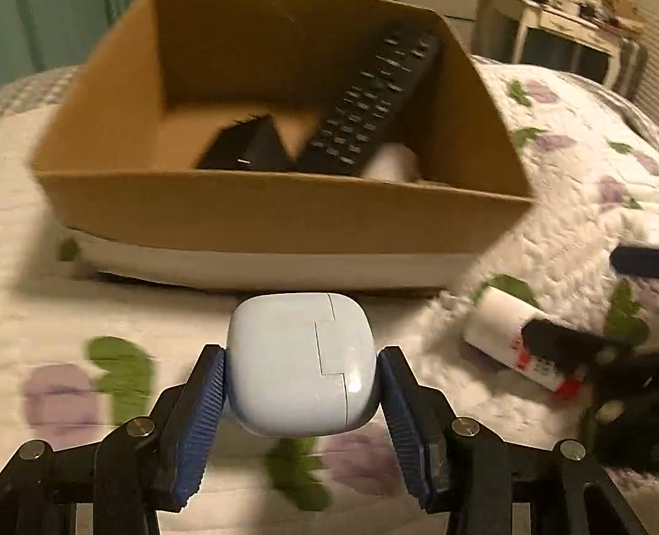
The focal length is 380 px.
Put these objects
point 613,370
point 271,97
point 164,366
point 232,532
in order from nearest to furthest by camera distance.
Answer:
point 613,370 → point 232,532 → point 164,366 → point 271,97

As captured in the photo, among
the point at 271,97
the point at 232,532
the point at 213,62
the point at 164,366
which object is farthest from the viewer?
the point at 271,97

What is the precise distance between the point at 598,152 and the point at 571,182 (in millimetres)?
82

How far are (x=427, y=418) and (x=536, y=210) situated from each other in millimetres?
208

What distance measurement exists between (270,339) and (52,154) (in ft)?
0.39

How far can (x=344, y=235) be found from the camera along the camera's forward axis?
155 millimetres

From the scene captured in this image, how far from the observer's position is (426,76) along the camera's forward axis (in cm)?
24.0

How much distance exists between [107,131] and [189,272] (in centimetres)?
9.4

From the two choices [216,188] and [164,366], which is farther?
[164,366]

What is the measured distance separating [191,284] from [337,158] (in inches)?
4.69

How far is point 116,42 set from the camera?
162 mm

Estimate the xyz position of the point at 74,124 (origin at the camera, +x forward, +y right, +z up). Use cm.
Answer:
(13.6, -11.5, 6.5)

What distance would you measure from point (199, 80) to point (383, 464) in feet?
0.96

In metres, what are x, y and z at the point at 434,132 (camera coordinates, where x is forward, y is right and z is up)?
(0.247, 0.075, 0.093)

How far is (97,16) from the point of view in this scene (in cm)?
132.7

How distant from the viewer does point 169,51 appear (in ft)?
0.77

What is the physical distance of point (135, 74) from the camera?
197mm

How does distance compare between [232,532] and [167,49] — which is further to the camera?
[167,49]

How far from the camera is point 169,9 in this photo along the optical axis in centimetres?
20.4

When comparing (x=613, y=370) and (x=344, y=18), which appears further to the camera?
(x=344, y=18)

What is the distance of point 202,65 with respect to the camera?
253 millimetres

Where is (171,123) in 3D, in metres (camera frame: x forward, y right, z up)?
(0.264, -0.122, 0.113)

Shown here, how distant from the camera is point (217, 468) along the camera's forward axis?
0.13 meters
